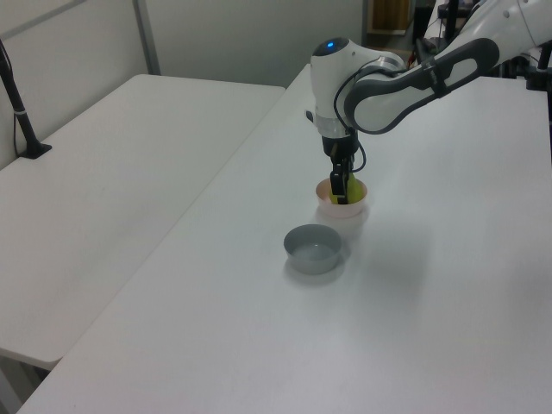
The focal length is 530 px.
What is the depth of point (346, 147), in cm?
106.0
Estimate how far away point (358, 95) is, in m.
0.89
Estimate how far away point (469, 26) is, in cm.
82.8
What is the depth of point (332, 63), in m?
0.94
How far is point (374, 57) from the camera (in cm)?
94.4
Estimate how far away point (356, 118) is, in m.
0.90
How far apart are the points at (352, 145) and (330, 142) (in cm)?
4.5
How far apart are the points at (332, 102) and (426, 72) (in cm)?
20.2
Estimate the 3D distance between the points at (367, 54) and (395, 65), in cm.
5.3
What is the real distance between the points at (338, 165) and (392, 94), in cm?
25.3
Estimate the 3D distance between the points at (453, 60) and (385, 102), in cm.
12.1
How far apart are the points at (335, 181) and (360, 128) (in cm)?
18.6
